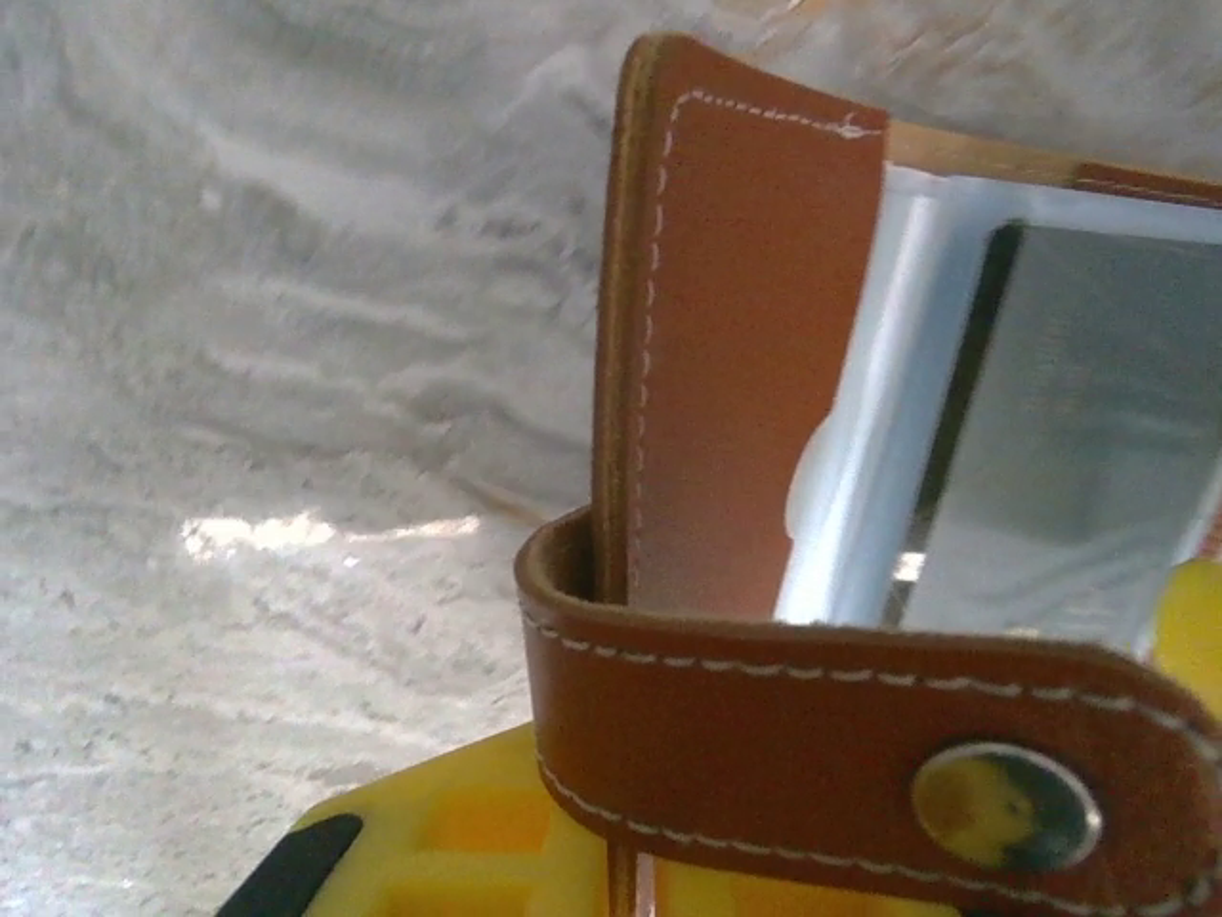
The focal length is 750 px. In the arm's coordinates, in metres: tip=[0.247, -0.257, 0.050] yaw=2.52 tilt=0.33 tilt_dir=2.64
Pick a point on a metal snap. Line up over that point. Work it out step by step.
Metal snap: at (978, 820)
Where the gripper would land: (559, 585)
Error right in the image ≈ 0.008 m
Error up in the image ≈ 0.030 m (measured parallel to the ground, though from here the point appears below the landing spot)
Image right, in the arm's axes = (cos(yaw), sin(yaw)) = (cos(2.52), sin(2.52)) = (-0.813, 0.582)
Image up, in the arm's axes = (-sin(yaw), cos(yaw)) = (-0.582, -0.813)
Move = error right × image right + error up × image up = 0.008 × (-0.813, 0.582) + 0.030 × (-0.582, -0.813) = (-0.024, -0.020) m
New position = tip + move = (0.247, -0.257) + (-0.024, -0.020) = (0.223, -0.277) m
Length of the move = √((-0.024)² + (-0.020)²) = 0.031 m
Already lined up (within 0.02 m)? 0.031 ≥ 0.02, so no
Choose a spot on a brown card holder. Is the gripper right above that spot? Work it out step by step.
Brown card holder: at (715, 736)
Where the gripper would land: (559, 585)
Error right in the image ≈ -0.006 m (measured parallel to the ground, though from here the point appears right of the landing spot)
Error up in the image ≈ 0.032 m (measured parallel to the ground, though from here the point appears below the landing spot)
Image right, in the arm's axes = (cos(yaw), sin(yaw)) = (cos(2.52), sin(2.52)) = (-0.813, 0.582)
Image up, in the arm's axes = (-sin(yaw), cos(yaw)) = (-0.582, -0.813)
Move = error right × image right + error up × image up = -0.006 × (-0.813, 0.582) + 0.032 × (-0.582, -0.813) = (-0.014, -0.030) m
New position = tip + move = (0.247, -0.257) + (-0.014, -0.030) = (0.233, -0.287) m
Length of the move = √((-0.014)² + (-0.030)²) = 0.033 m
Lined up (within 0.02 m)? 0.033 ≥ 0.02, so no
